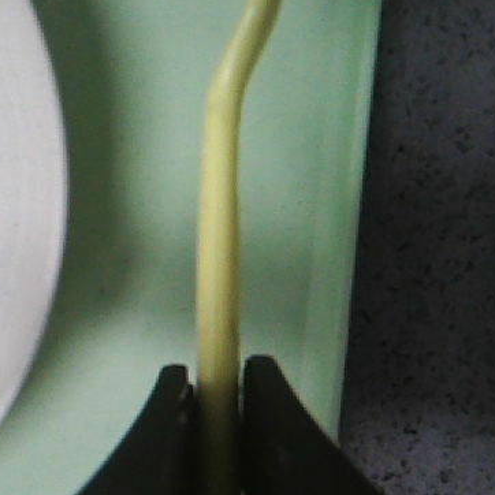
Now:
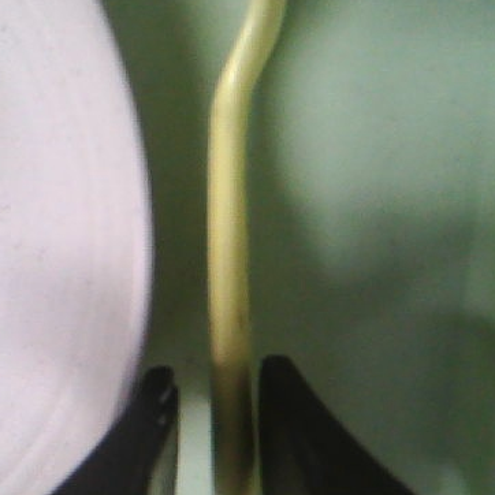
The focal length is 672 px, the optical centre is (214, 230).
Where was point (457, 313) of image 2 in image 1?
[309, 243]
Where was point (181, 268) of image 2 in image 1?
[94, 214]
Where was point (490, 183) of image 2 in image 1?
[330, 142]
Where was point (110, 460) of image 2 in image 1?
on the gripper
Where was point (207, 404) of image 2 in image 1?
[115, 326]
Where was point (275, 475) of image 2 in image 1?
on the gripper
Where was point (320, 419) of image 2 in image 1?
on the gripper
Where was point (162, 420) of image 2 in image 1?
on the gripper
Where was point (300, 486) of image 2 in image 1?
on the gripper
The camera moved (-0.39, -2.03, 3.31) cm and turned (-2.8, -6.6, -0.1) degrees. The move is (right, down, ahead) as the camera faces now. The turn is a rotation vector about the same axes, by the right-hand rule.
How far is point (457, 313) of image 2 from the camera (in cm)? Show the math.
Same point in image 1: (309, 243)
Lens distortion: small
Corrected for the turn = (309, 243) rotated by (2.8, 6.6, 0.1) degrees = (390, 210)
Disparity in y = 210 − 313 = -103 px
Pixels from centre = 210 − 230 = -20 px
Depth = (focal length × move down − pixels from centre × move ahead) ÷ disparity = (672 × (-2.03) − (-20) × 3.31) ÷ (-103) = (-1364.16 − (-66.2)) ÷ (-103) = -1297.96 ÷ (-103) = 12.6 cm
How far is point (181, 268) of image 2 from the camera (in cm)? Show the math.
Same point in image 1: (94, 214)
Lens distortion: small
Corrected for the turn = (94, 214) rotated by (2.8, 6.6, 0.1) degrees = (172, 181)
Disparity in y = 181 − 268 = -87 px
Pixels from centre = 181 − 230 = -49 px
Depth = (focal length × move down − pixels from centre × move ahead) ÷ disparity = (672 × (-2.03) − (-49) × 3.31) ÷ (-87) = (-1364.16 − (-162.19)) ÷ (-87) = -1201.97 ÷ (-87) = 13.8 cm
